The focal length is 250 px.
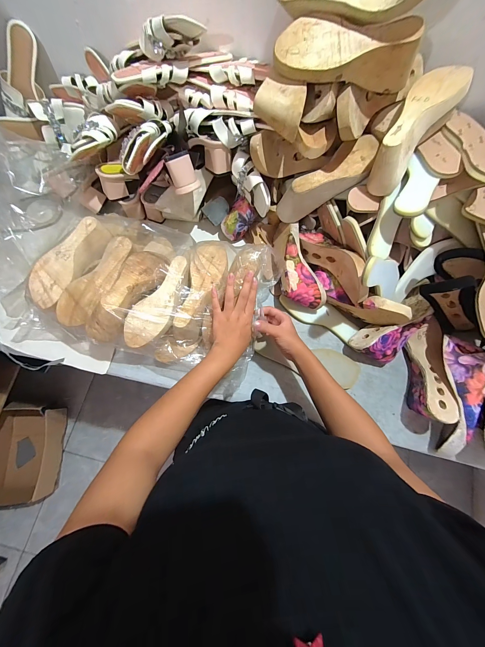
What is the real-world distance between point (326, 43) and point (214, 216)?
34.7 centimetres

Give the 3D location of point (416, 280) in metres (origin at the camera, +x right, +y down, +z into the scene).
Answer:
(0.402, -0.099, 0.584)

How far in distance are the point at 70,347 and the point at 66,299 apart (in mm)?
140

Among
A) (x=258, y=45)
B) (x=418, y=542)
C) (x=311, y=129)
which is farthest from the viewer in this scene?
(x=258, y=45)

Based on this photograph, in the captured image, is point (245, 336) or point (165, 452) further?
point (245, 336)

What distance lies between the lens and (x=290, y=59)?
39.2cm

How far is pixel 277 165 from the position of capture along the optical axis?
0.523m

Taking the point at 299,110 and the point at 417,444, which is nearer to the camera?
the point at 299,110

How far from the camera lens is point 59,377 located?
1.208 metres

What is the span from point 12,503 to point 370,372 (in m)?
1.679

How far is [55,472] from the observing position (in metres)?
1.114

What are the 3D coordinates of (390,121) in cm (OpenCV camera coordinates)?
(28.8, -39.5, 49.3)

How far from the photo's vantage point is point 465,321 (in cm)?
53.8

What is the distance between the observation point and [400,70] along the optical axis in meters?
0.411

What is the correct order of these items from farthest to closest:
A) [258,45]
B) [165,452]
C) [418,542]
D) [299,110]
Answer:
[258,45]
[299,110]
[165,452]
[418,542]

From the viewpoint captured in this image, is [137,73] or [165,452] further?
[137,73]

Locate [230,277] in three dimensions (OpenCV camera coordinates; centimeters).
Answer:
(-2.2, -8.3, 45.9)

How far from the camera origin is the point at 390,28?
1.232 ft

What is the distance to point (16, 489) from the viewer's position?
1.200 meters

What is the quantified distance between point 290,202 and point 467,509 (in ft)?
5.372

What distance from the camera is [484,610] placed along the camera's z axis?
0.478ft

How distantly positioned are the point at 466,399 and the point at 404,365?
12.7 cm

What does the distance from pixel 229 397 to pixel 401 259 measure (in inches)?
19.29
